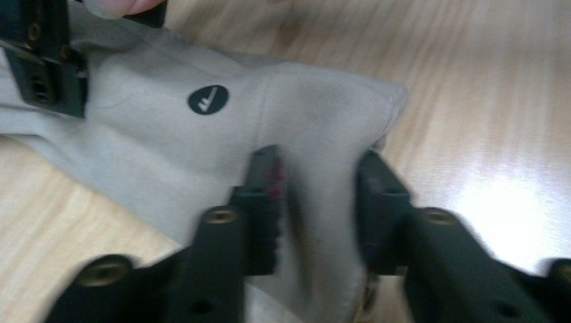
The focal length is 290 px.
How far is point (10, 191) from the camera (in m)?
0.155
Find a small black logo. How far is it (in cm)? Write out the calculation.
Location: (209, 98)
Opposite edges: (192, 108), (227, 91)
Size in pixels = sqrt((227 - 192)**2 + (108 - 91)**2) = 39 px
Actual size ~ 1.7 cm
Distance = focal length * actual size / size in pixels = 290 * 1.7 / 39 = 12.6 cm
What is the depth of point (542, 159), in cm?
10.0
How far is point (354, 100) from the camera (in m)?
0.099
